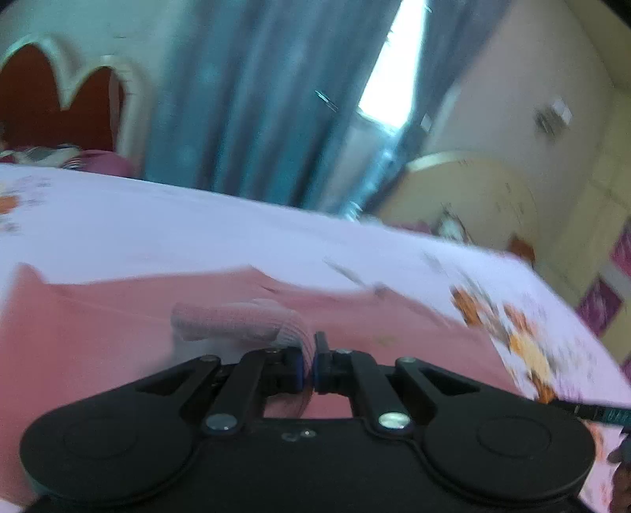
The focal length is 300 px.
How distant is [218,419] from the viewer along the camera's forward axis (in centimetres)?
6.1

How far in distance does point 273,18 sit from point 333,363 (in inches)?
51.57

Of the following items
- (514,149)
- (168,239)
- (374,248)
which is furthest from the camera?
(514,149)

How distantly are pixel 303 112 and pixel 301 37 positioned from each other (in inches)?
13.80

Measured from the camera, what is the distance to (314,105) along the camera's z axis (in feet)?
3.686

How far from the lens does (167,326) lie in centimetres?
23.0

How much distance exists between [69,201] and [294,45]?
3.564 feet

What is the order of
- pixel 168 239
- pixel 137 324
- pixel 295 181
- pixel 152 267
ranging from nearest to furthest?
pixel 137 324 → pixel 152 267 → pixel 168 239 → pixel 295 181

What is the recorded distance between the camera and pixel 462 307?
0.475 meters

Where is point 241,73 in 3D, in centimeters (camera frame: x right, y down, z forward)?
(-27.1, -80.3, 99.8)

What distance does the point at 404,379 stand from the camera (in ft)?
0.288

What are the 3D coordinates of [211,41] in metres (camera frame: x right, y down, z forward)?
(-0.387, -0.916, 0.880)

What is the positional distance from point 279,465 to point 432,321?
1.301 feet

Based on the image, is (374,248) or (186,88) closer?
(374,248)

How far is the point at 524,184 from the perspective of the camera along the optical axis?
1663 mm

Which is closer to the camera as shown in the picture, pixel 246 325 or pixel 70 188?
pixel 246 325

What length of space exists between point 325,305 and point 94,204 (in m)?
0.364

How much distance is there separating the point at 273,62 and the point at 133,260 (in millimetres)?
1103

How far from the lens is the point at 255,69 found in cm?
100.0

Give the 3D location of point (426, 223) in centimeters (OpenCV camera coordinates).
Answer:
(71.5, -26.4, 165.1)

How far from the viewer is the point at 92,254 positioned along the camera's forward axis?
26.5 centimetres

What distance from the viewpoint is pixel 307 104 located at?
112.8 centimetres

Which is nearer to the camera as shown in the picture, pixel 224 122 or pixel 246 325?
pixel 246 325
